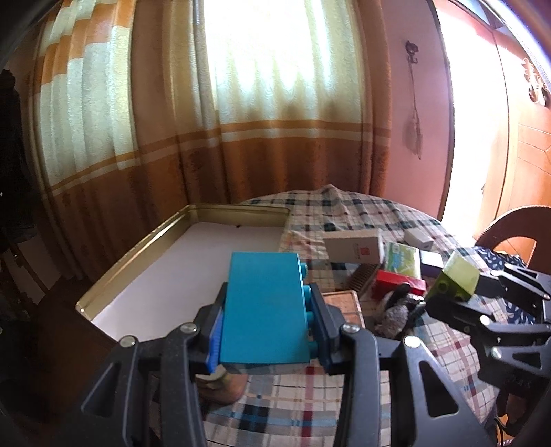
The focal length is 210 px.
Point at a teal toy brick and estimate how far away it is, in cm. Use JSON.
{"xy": [264, 329], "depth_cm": 8.5}
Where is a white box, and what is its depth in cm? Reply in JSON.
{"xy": [356, 246], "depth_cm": 25.3}
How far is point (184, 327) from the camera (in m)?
0.076
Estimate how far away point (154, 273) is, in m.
0.269
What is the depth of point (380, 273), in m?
0.221
